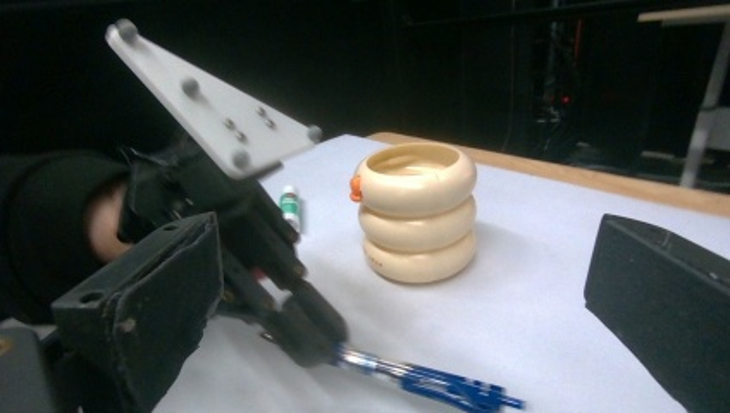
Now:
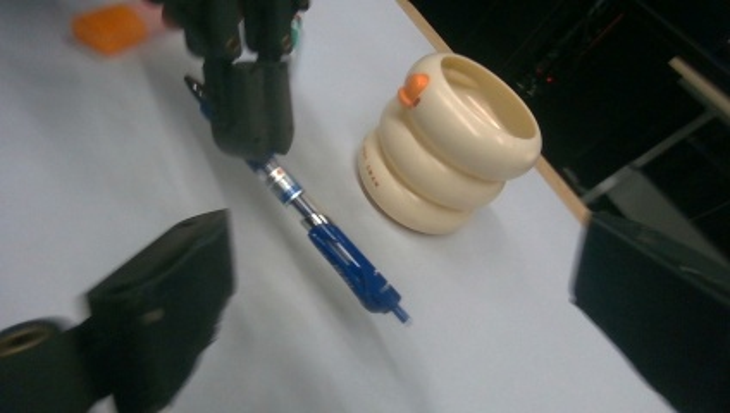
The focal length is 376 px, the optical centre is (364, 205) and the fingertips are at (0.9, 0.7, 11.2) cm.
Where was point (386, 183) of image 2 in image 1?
[388, 260]
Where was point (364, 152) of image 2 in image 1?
[364, 249]
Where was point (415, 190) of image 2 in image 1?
[415, 251]
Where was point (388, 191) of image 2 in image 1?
[393, 265]
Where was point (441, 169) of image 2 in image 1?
[418, 224]
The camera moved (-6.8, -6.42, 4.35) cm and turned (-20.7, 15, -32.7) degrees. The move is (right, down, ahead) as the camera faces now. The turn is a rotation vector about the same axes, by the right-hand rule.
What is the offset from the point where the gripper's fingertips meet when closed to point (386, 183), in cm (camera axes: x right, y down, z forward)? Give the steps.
Match in image 1: (388, 260)
Lens distortion: small
Without the rotation = (388, 260) rotated by (20.7, -15, 32.7) degrees = (297, 105)
Disparity in x = 297 − 386 = -89 px
Pixels from centre = 297 − 364 = -67 px
Depth = (focal length × move right − pixels from centre × move ahead) ÷ disparity = (376 × (-6.8) − (-67) × 4.35) ÷ (-89) = (-2556.8 − (-291.45)) ÷ (-89) = -2265.35 ÷ (-89) = 25.5 cm
Right of the camera = (x − centre x) × depth ÷ focal length = (386 − 364) × 25.5 ÷ 376 = 1.5 cm
Down from the camera = (y − centre y) × depth ÷ focal length = (183 − 205) × 25.5 ÷ 376 = -1.5 cm
From the fingertips = (right, down, depth) − fingertips = (1.5, -1.5, 25.5) − (0.9, 0.7, 11.2) = (0.6, -2.2, 14.3) cm
Would the fingertips close on that exact spot? no
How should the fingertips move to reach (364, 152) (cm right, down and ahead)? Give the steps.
Match in image 1: (364, 249)
Lens distortion: small
Without the rotation = (364, 249) rotated by (20.7, -15, 32.7) degrees = (281, 80)
Disparity in x = 281 − 364 = -83 px
Pixels from centre = 281 − 364 = -83 px
Depth = (focal length × move right − pixels from centre × move ahead) ÷ disparity = (376 × (-6.8) − (-83) × 4.35) ÷ (-83) = (-2556.8 − (-361.05)) ÷ (-83) = -2195.75 ÷ (-83) = 26.5 cm
Right of the camera = (x − centre x) × depth ÷ focal length = (364 − 364) × 26.5 ÷ 376 = 0.0 cm
Down from the camera = (y − centre y) × depth ÷ focal length = (152 − 205) × 26.5 ÷ 376 = -3.7 cm
From the fingertips = (right, down, depth) − fingertips = (0.0, -3.7, 26.5) − (0.9, 0.7, 11.2) = (-0.9, -4.4, 15.3) cm
Would the fingertips close on that exact spot? no
